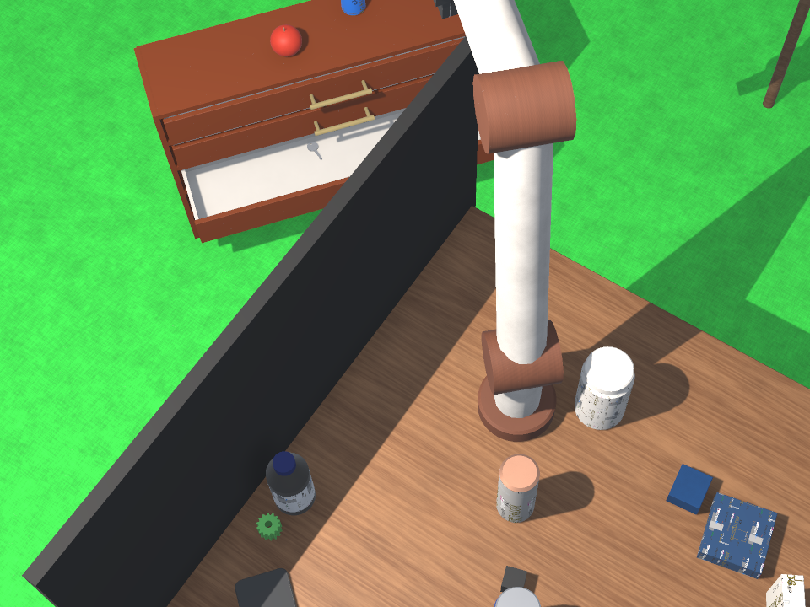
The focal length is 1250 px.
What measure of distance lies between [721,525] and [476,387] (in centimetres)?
39.7

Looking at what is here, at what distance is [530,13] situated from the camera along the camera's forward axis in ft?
10.968

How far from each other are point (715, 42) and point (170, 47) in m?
1.443

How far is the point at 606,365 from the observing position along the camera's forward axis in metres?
1.703

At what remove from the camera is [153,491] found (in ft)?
4.814

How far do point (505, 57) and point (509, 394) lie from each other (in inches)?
21.38

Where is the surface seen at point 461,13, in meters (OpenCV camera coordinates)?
(0.064, -0.330, 1.425)

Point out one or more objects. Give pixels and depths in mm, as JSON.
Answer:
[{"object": "gear", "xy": [267, 523], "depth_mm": 1741}, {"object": "box", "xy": [737, 535], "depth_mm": 1695}]

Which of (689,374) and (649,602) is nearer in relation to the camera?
(649,602)

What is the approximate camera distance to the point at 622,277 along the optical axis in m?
2.955

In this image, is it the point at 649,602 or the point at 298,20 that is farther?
the point at 298,20

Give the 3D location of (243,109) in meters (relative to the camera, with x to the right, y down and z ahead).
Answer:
(-0.344, -0.414, 2.663)

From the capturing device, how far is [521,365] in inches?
64.43

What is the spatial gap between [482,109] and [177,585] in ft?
2.630

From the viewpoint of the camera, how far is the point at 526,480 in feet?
5.353

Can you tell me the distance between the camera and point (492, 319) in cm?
189.5

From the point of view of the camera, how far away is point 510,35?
1.358m
